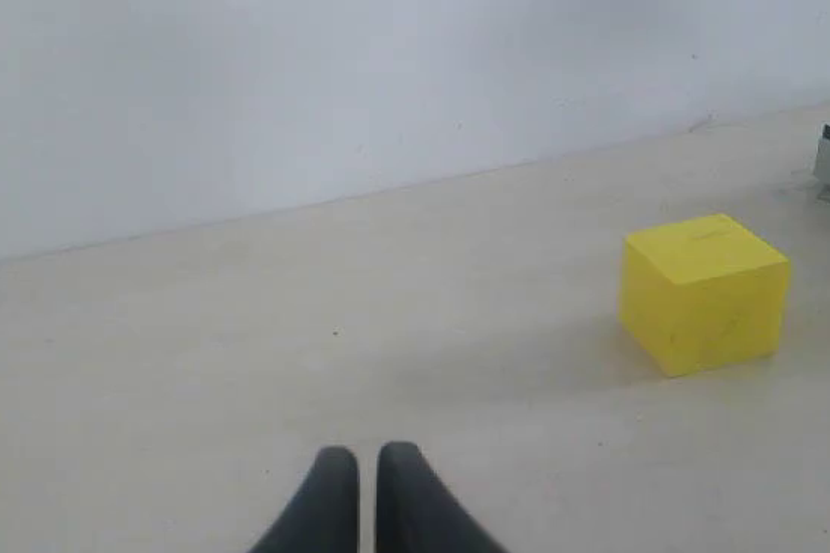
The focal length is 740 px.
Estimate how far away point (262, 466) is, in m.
0.381
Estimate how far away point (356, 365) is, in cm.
44.2
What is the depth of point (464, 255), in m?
0.538
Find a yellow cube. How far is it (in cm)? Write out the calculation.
Pixel: (702, 291)
Edge pixels: (619, 311), (789, 276)
Apparent span = sqrt((789 - 619)^2 + (311 - 276)^2) = 174 px
Real span: about 9.0 cm
Distance from the camera = focal length * real span / apparent span = 740 * 9.0 / 174 = 38.3 cm
